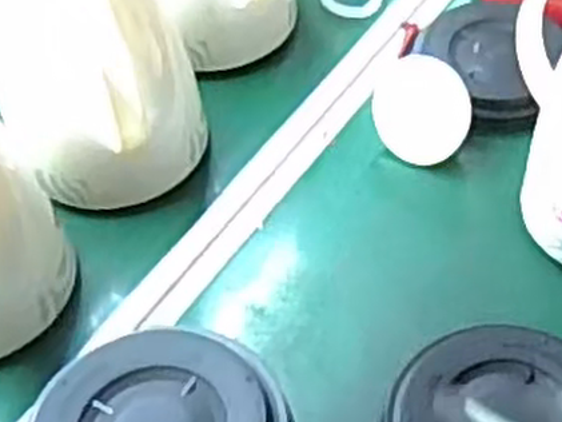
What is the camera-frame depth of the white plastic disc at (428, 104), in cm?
81.8
